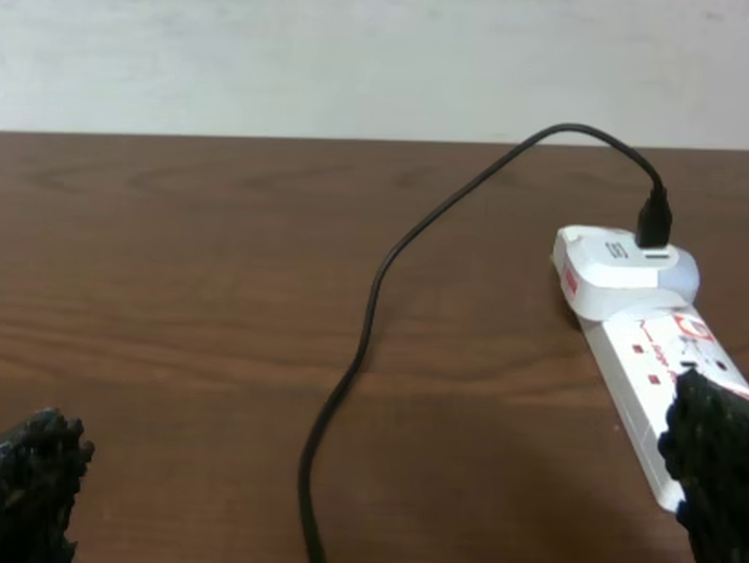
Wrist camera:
Q1. How deep is the white adapter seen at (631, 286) relative to the fingertips, in the gripper's pointing direction?
(a) 11.7 cm
(b) 21.0 cm
A1. b

Q2. How should I move, left or right, to get my gripper in line with the white adapter?
(a) left
(b) right
A2. b

